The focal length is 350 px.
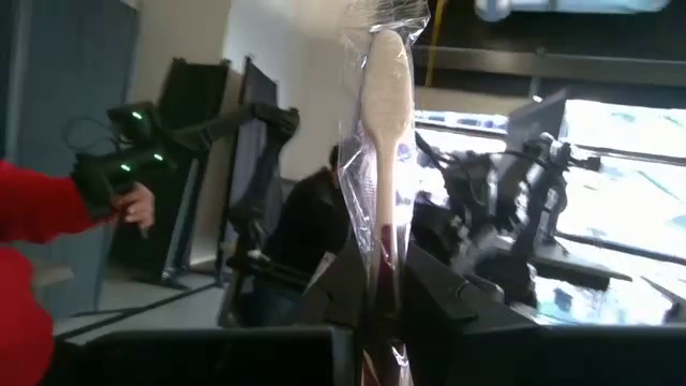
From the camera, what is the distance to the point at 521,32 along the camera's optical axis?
3.145 m

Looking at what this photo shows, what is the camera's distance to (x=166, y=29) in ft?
7.009

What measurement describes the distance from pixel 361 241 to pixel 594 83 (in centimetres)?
385.4

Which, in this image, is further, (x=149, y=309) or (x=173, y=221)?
(x=173, y=221)

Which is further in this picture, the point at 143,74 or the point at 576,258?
the point at 143,74

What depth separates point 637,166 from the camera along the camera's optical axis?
3.056 meters

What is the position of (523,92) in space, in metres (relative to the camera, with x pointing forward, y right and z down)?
(3.280, 1.649, -0.956)

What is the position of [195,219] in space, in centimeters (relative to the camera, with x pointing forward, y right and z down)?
(262.9, -117.3, 19.7)

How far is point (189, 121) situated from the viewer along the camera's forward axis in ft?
7.106

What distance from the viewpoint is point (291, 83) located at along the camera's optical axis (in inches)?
116.03

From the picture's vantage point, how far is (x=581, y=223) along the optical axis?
124.74 inches

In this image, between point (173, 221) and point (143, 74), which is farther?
point (173, 221)

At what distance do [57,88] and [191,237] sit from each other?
1.390 metres

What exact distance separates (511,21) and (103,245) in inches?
142.55

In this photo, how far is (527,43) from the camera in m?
3.135

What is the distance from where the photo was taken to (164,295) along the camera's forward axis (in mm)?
2285

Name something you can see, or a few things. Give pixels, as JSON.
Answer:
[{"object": "clear-wrapped toothbrush", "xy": [385, 140]}]

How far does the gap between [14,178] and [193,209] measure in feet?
7.233
